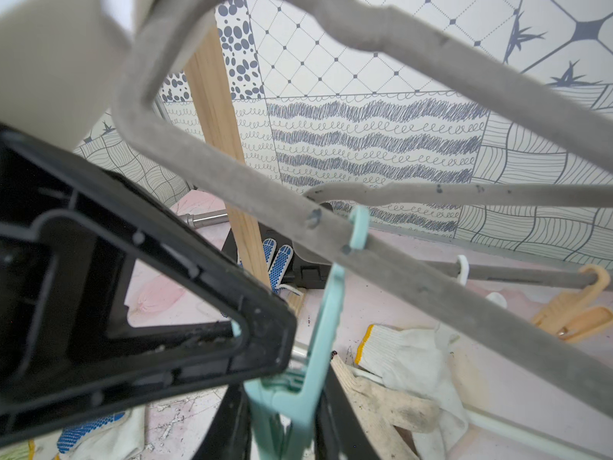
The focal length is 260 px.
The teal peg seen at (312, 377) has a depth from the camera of 7.2 cm.
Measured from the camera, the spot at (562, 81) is 36.9 cm away.
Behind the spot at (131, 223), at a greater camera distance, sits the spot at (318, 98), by 45.7 cm.
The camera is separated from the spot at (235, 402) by 7.0 cm.
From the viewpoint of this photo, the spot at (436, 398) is 33.0 cm away.
